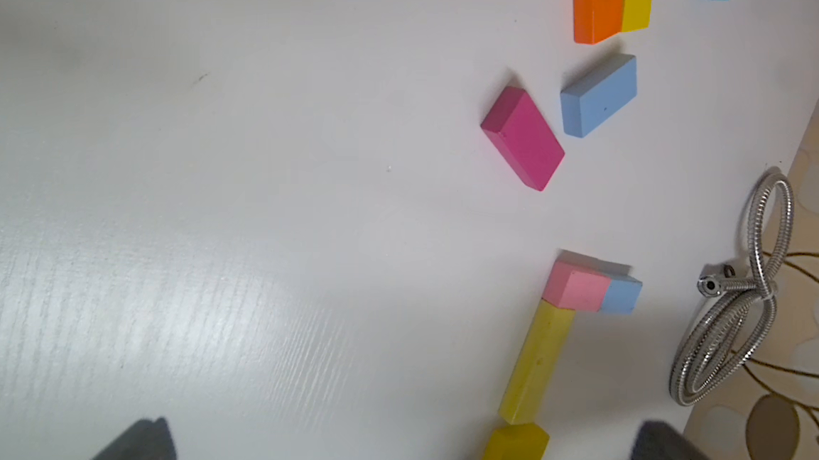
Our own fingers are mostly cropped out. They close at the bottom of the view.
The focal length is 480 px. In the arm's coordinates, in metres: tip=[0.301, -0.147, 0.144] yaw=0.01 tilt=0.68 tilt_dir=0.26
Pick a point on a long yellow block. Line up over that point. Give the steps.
Long yellow block: pixel (536, 363)
Going straight down, the gripper lands at: (206, 227)
Offset right in the image ≈ 0.209 m
Offset up in the image ≈ -0.150 m
Image right, in the arm's axes = (cos(yaw), sin(yaw)) = (cos(0.01), sin(0.01)) = (1.000, 0.010)
Image up, in the arm's axes = (-sin(yaw), cos(yaw)) = (-0.010, 1.000)
Move = offset right · image right + offset up · image up = 0.209 · (1.000, 0.010) + (-0.150) · (-0.010, 1.000) = (0.210, -0.148) m
New position = tip + move = (0.301, -0.147) + (0.210, -0.148) = (0.511, -0.295) m
Length of the move = √(0.210² + (-0.148)²) = 0.257 m
Lined up before moving (within 0.02 m)? 0.257 ≥ 0.02, so no
